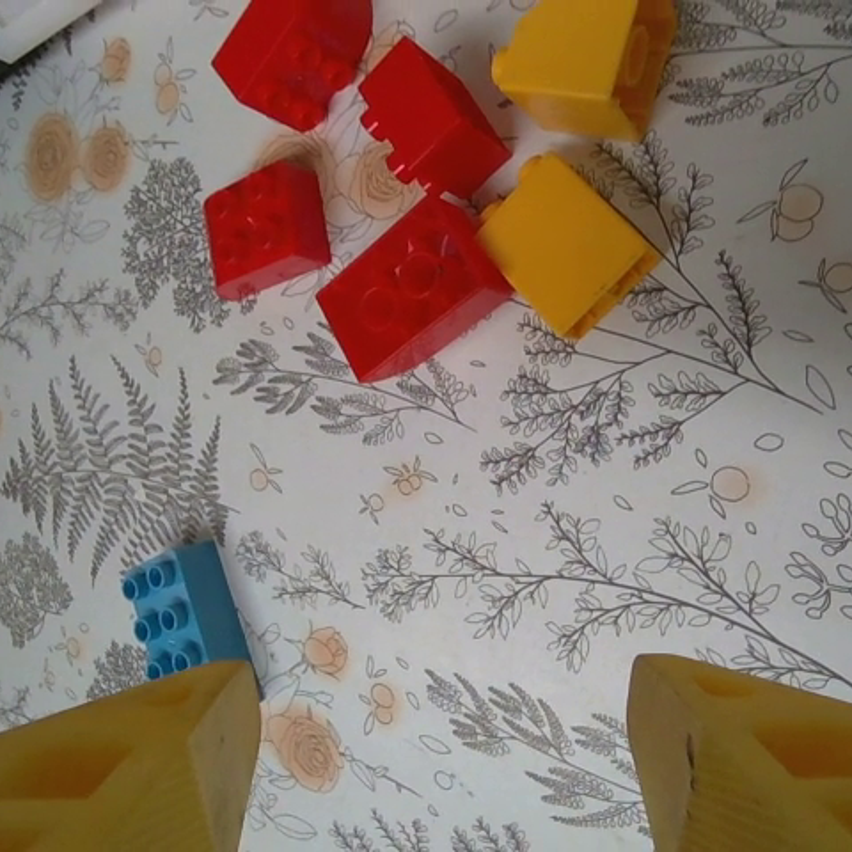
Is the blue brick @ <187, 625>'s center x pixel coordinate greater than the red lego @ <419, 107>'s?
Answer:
no
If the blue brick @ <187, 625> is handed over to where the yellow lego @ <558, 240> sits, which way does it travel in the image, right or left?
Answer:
right
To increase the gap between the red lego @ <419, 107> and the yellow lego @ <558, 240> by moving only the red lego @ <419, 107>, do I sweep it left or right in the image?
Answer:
left
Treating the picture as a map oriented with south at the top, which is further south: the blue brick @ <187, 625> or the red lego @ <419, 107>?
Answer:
the red lego
